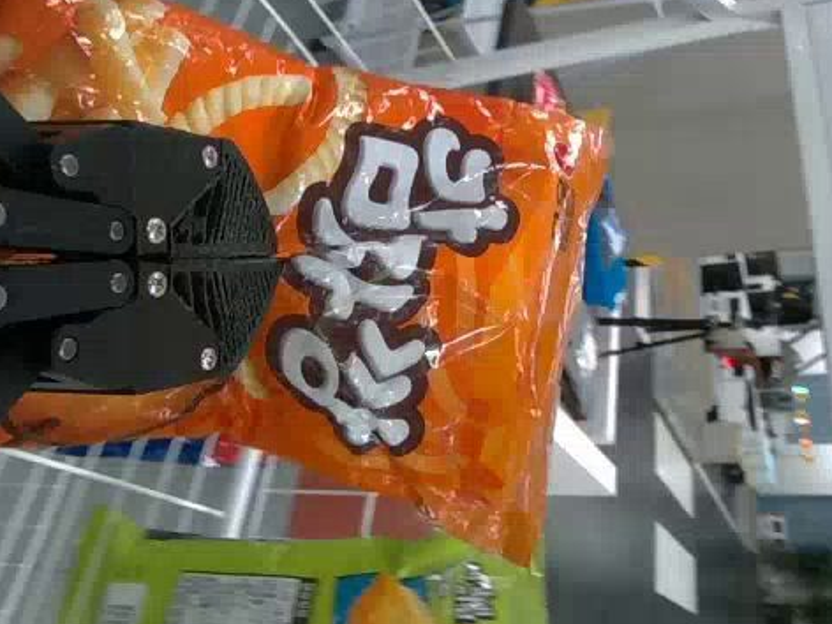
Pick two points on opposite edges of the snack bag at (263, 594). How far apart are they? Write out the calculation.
Real size ≈ 22.6 cm
Edges: (66, 594), (543, 594)
Apparent size = 543 - 66 = 477 px
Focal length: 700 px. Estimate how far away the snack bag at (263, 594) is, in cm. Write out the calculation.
Depth = focal length · real size / apparent size = 700 · 22.6 / 477 = 33.2 cm
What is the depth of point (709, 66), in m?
1.91
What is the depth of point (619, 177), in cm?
225.5
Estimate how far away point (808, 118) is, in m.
0.40
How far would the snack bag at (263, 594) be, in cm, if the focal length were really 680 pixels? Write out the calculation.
Depth = focal length · real size / apparent size = 680 · 22.6 / 477 = 32.2 cm
